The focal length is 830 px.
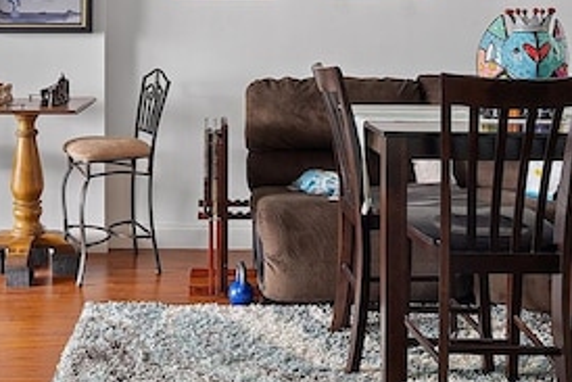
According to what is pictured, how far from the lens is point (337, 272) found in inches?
137

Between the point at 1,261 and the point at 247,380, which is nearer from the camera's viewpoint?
the point at 247,380

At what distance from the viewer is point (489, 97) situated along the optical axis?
2.11 meters

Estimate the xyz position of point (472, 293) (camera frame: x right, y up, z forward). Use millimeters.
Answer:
(756, -406, 3514)

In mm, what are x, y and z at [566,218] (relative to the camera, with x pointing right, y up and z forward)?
(743, -66, 2281)

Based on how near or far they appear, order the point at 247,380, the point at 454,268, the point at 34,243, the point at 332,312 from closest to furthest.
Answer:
the point at 454,268, the point at 247,380, the point at 332,312, the point at 34,243

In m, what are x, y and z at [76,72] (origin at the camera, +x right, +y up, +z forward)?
(-1.16, 0.66, 4.53)

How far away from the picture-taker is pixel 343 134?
8.67 ft

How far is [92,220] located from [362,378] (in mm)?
2322

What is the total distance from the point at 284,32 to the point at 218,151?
1302 mm

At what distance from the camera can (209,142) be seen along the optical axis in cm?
382

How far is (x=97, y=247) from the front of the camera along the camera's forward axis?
4681 millimetres

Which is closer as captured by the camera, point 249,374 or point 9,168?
point 249,374

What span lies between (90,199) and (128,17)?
1042mm

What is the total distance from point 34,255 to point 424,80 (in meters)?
2.18

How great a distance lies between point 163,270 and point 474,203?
232 centimetres

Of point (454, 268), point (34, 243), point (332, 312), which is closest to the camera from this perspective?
point (454, 268)

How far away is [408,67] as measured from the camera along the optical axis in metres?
4.76

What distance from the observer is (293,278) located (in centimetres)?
354

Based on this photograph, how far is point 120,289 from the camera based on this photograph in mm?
3875

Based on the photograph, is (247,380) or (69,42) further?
(69,42)

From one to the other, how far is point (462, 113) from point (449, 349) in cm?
119

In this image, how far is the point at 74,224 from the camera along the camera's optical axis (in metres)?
4.67
